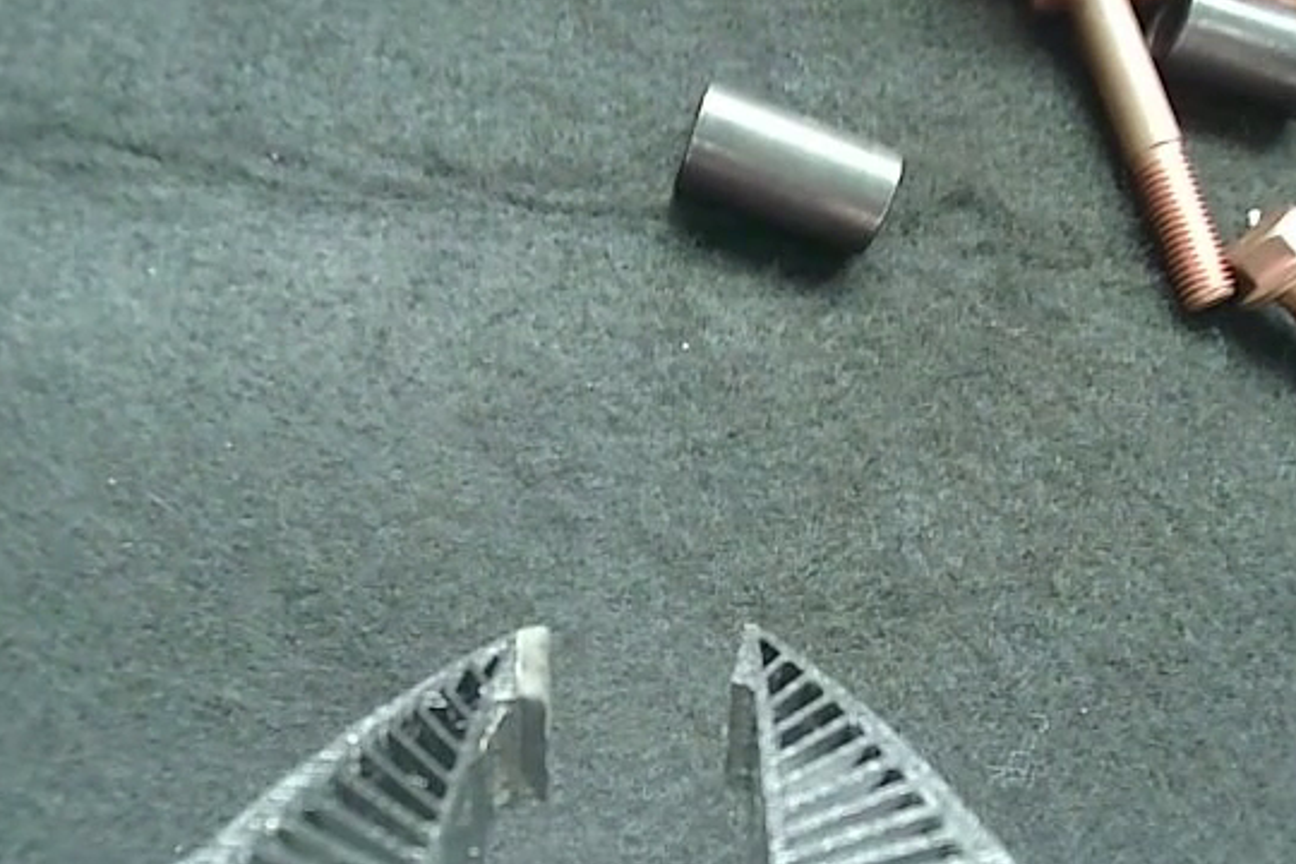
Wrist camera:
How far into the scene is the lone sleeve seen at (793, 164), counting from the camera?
About 16.8 centimeters

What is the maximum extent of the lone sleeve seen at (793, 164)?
About 3.3 centimeters

